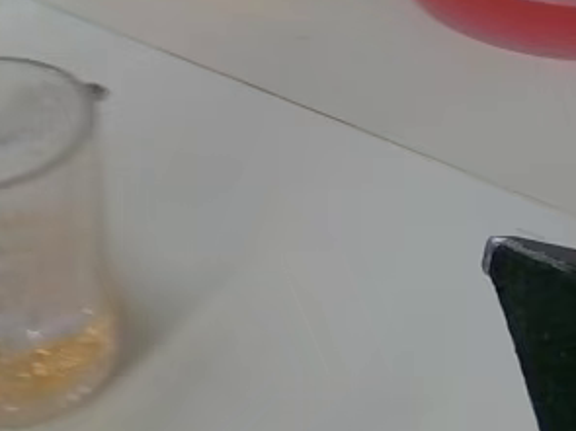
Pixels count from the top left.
Q: How much is the distance from pixel (573, 279) to pixel (200, 383)?
[a] 6.8 in
[b] 3.2 in
[c] 1.5 in
[d] 0.7 in
A: a
Q: I need to know if pixel (453, 192) is closer than 30 in to the camera.
[a] Yes
[b] No
A: a
Q: I need to know which of pixel (147, 78) and pixel (200, 383) is farther from the camera.
[a] pixel (200, 383)
[b] pixel (147, 78)
A: b
Q: Tell me if pixel (573, 279) is nearer to the camera than 1 in.
[a] Yes
[b] No
A: b
Q: Between pixel (211, 114) and pixel (84, 408), which is at greater depth?
[a] pixel (211, 114)
[b] pixel (84, 408)
A: a
